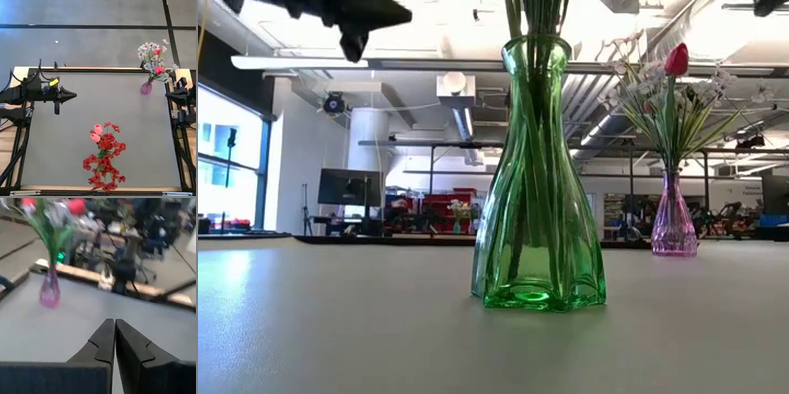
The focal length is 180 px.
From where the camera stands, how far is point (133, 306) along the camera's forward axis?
0.68 meters

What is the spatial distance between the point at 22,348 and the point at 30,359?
4.0cm

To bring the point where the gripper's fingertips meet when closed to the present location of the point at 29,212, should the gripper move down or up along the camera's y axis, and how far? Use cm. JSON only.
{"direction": "up", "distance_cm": 23.2}

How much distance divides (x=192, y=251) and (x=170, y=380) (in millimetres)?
5893

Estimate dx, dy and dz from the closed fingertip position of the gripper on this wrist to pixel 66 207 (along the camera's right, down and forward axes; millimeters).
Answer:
(-92, -249, 348)

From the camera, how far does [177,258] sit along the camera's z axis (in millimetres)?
4798

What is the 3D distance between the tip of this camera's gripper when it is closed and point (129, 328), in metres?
0.02

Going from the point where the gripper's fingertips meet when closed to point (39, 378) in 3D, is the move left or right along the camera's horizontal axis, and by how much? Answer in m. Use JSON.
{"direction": "left", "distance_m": 0.023}

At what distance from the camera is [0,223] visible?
4.65 m

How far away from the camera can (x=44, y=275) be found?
732 mm

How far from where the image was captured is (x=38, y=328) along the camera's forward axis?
19.34 inches

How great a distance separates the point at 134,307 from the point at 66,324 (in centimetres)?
27.5

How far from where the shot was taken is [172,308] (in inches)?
28.35

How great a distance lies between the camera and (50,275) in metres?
0.55

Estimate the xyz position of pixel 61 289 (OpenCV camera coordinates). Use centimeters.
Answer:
(-13.9, -2.4, 68.2)

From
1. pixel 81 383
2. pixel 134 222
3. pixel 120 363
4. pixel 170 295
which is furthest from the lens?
pixel 170 295

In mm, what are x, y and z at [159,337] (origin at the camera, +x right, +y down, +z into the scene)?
(197, 132, 557)

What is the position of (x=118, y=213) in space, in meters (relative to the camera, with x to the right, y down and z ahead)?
(0.060, -0.238, 0.504)

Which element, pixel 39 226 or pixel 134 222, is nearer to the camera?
pixel 39 226

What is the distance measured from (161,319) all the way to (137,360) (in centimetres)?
62.4

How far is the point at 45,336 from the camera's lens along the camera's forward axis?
472 mm

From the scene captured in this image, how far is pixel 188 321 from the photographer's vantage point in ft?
2.18

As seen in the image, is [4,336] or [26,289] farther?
[26,289]

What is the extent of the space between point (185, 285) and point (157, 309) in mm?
139

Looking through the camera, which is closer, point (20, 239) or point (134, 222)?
point (134, 222)

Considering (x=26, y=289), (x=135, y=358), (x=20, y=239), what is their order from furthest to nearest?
(x=20, y=239) > (x=26, y=289) > (x=135, y=358)

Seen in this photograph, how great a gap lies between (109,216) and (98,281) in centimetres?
32.0
